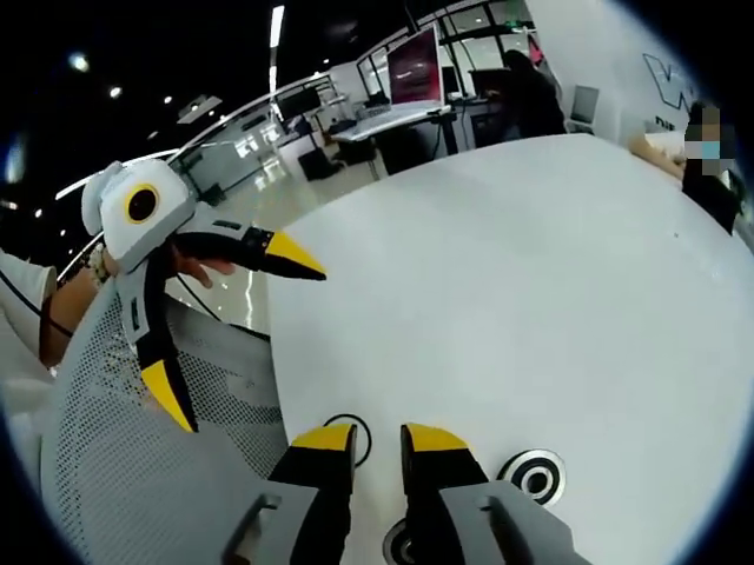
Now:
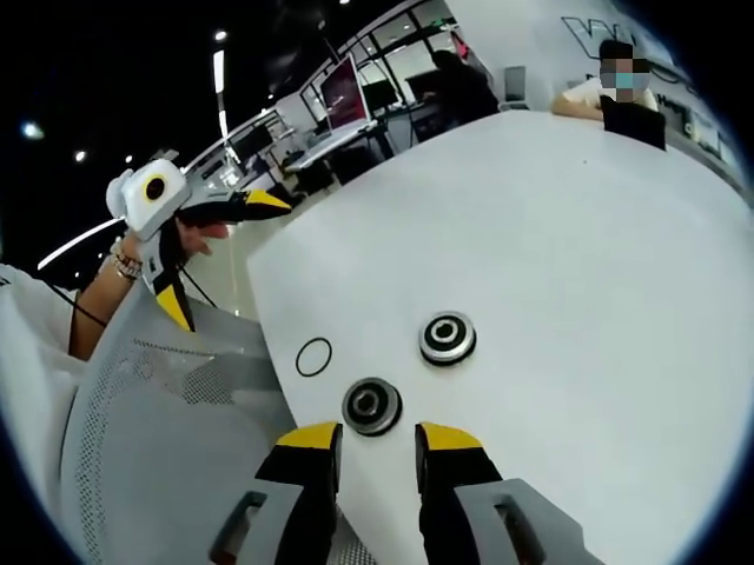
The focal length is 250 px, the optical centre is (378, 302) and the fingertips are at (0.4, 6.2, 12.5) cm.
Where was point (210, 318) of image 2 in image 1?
[206, 336]
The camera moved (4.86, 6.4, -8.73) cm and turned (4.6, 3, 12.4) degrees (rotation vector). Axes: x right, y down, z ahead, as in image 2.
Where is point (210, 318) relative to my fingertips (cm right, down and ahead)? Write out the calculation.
Match in image 1: (206, 336)
Lens distortion: too large to triangulate
Depth ≈ 27.1 cm
Right of the camera ≈ -21.9 cm
Down from the camera ≈ 2.1 cm
Offset = (right, down, depth) − fingertips = (-21.9, 2.1, 27.1) − (0.4, 6.2, 12.5) = (-22.3, -4.1, 14.6) cm
If I closed now, would that point be between the fingertips? no
